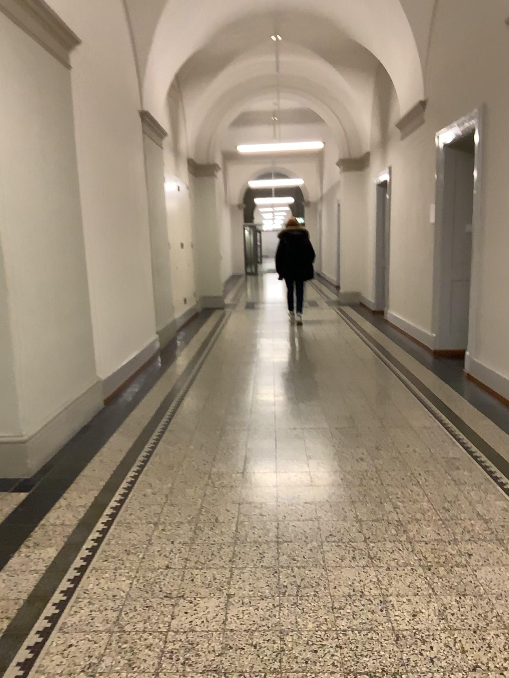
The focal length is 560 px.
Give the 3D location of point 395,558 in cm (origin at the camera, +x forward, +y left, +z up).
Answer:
(244, -61, -98)

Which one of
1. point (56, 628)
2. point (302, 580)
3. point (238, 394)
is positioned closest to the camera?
point (56, 628)

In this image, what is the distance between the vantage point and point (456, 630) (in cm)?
199

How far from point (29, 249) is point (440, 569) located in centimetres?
291

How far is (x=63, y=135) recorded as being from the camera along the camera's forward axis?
14.0ft

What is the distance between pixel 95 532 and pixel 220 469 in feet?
3.09

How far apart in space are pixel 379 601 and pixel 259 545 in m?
0.62

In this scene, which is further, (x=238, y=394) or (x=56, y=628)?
(x=238, y=394)

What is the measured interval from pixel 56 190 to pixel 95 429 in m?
1.77

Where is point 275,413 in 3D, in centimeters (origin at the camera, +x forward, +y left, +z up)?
(448, -18, -65)

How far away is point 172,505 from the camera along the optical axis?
3.00m

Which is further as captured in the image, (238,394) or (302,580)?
(238,394)

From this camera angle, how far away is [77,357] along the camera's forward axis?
173 inches

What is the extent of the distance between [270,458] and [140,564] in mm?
1334

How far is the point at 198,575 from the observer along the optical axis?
7.77 feet

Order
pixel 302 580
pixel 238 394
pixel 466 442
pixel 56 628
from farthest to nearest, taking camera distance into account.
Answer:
pixel 238 394 > pixel 466 442 > pixel 302 580 > pixel 56 628

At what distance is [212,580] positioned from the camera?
2.33m

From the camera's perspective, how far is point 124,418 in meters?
4.45

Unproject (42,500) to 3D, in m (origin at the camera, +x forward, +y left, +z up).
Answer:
(3.09, 1.16, -0.93)

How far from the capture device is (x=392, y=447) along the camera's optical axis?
375 cm

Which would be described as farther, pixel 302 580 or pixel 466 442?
pixel 466 442

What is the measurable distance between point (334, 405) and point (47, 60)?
3339mm

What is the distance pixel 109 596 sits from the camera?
2.24 metres
